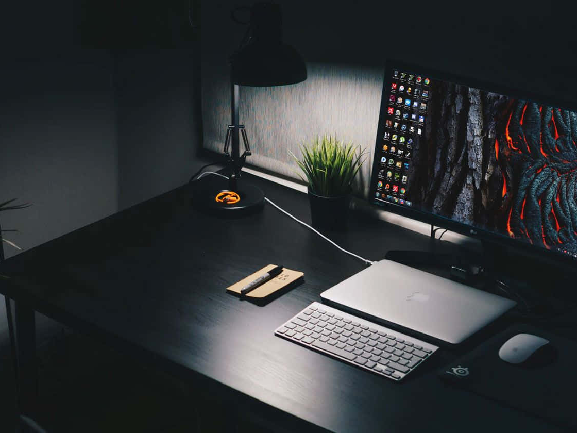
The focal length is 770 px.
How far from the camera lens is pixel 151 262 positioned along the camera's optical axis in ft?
6.14

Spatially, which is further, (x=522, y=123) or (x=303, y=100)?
(x=303, y=100)

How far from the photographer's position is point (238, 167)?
2266 millimetres

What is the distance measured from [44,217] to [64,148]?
25 centimetres

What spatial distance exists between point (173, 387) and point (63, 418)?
39cm

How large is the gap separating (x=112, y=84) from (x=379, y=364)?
1.70m

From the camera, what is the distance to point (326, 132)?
2.25 m

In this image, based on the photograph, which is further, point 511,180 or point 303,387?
point 511,180

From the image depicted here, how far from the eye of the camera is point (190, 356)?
58.7 inches

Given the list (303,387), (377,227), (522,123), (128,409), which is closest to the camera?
(303,387)

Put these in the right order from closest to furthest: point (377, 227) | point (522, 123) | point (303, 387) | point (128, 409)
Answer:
1. point (303, 387)
2. point (522, 123)
3. point (377, 227)
4. point (128, 409)

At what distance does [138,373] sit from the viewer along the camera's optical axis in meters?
2.72

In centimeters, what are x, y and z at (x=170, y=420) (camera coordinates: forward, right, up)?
(254, -39, -68)

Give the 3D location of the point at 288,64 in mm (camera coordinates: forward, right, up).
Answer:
(1939, 0, 386)

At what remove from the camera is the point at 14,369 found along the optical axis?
255cm

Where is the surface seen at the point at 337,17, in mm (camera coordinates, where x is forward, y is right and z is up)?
(2130, 136, 553)

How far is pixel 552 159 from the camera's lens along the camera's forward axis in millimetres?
1633

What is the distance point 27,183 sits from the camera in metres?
2.53

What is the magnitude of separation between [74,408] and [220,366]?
1.30 metres

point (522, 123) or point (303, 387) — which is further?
point (522, 123)

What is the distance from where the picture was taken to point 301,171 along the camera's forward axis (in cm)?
236

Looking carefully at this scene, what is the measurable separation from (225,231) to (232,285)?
32 centimetres

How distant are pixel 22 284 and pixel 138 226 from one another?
1.32ft
